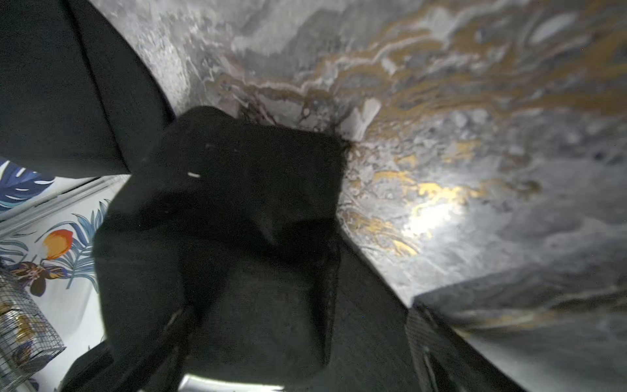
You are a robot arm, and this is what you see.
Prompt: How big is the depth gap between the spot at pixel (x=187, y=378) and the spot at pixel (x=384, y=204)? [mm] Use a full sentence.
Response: The front-to-back separation from the spot at pixel (x=384, y=204) back to the spot at pixel (x=187, y=378) is 72 mm.

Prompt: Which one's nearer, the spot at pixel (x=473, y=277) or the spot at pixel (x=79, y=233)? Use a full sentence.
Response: Comparing the spot at pixel (x=473, y=277) with the spot at pixel (x=79, y=233), the nearer to the camera is the spot at pixel (x=473, y=277).

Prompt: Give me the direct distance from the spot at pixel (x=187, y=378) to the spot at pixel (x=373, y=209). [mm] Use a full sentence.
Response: The segment joining the spot at pixel (x=187, y=378) and the spot at pixel (x=373, y=209) has a length of 165 mm.

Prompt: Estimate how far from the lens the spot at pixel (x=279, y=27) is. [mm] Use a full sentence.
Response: Measured from the camera, the spot at pixel (x=279, y=27) is 67 mm away.

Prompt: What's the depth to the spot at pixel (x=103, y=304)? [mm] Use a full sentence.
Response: In this image, the depth of the spot at pixel (x=103, y=304) is roughly 96 mm.

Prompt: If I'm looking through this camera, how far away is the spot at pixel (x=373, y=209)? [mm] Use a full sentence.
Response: The estimated depth of the spot at pixel (x=373, y=209) from the camera is 77 mm.

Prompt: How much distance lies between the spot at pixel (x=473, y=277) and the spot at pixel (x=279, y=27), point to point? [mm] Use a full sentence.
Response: As the crow flies, the spot at pixel (x=473, y=277) to the spot at pixel (x=279, y=27) is 93 mm.

